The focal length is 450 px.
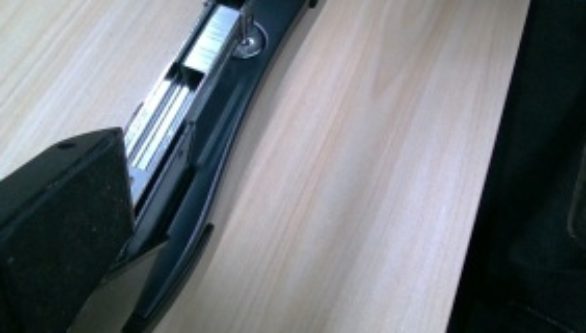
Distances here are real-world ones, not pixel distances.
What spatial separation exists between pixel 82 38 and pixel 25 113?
0.046 m

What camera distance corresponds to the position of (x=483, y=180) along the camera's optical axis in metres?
0.216

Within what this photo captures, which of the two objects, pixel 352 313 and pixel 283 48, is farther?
pixel 283 48

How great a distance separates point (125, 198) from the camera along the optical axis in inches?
3.66

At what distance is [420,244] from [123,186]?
14.8cm

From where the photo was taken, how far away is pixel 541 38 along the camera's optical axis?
0.305m

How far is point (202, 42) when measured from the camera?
0.605 ft

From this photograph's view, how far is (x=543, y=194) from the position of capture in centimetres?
25.7

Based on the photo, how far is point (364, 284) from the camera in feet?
0.645

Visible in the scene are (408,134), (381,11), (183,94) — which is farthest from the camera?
(381,11)

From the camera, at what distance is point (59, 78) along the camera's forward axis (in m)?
0.221

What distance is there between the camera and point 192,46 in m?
0.184

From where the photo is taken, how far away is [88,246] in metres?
0.080

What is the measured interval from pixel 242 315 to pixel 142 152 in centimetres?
7.7

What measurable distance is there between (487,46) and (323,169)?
120 mm

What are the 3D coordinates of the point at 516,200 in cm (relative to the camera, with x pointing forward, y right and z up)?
(26.5, 13.5, -2.1)

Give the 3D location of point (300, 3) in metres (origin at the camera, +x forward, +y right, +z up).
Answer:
(0.228, 0.004, 0.084)

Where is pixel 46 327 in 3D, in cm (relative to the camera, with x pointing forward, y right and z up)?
(6.9, -3.6, -2.3)

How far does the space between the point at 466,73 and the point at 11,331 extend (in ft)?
0.752

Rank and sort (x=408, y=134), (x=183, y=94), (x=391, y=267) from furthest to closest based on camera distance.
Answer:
(x=408, y=134) > (x=391, y=267) > (x=183, y=94)

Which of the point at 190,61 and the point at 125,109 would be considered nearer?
the point at 190,61

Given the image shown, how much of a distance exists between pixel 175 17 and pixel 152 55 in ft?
0.083

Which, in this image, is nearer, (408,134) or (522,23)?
(408,134)
